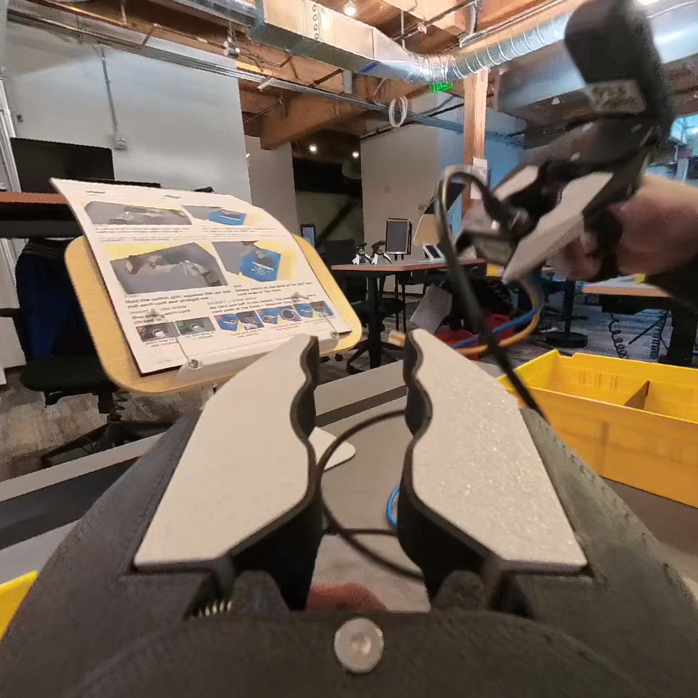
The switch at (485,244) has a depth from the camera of 12.0 in.
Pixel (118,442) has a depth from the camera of 76.3 in.
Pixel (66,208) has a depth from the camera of 58.8 in.
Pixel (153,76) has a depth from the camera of 166.0 in.
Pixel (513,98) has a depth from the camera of 175.7 in.
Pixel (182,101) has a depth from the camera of 173.8 in.
